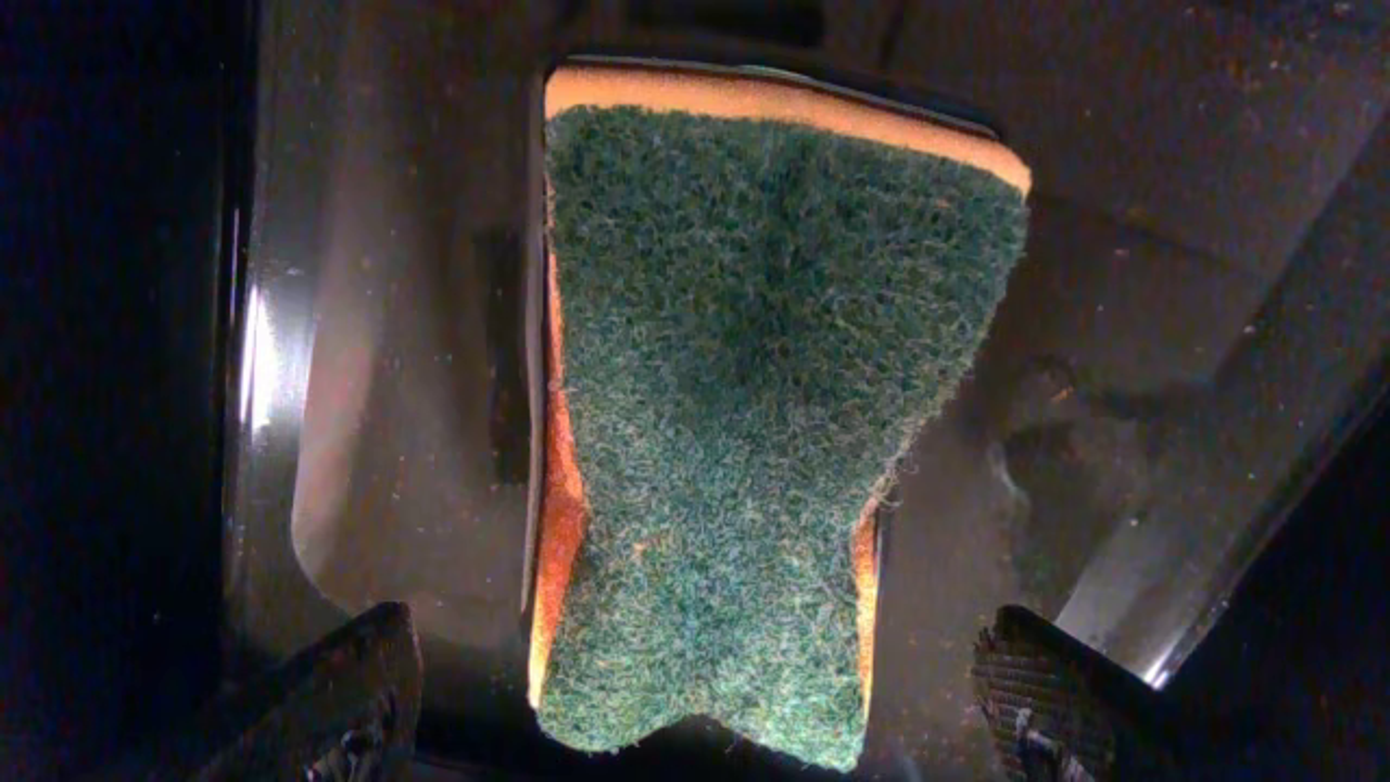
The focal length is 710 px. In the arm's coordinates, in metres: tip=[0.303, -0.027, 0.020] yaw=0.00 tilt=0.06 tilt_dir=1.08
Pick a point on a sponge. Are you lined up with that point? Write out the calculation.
Sponge: at (761, 187)
Going straight down, the gripper lands at: (694, 586)
Offset right in the image: about 0.007 m
Offset up in the image: about 0.058 m
Image right, in the arm's axes = (cos(yaw), sin(yaw)) = (cos(0.00), sin(0.00)) = (1.000, 0.000)
Image up, in the arm's axes = (-sin(yaw), cos(yaw)) = (0.000, 1.000)
Move = offset right * image right + offset up * image up = 0.007 * (1.000, 0.000) + 0.058 * (0.000, 1.000) = (0.007, 0.058) m
Goal = tip + move = (0.303, -0.027) + (0.007, 0.058) = (0.310, 0.031) m
Distance to move = sqrt(0.007^2 + 0.058^2) = 0.058 m
Lined up (within 0.02 m)? 0.058 >= 0.02, so no
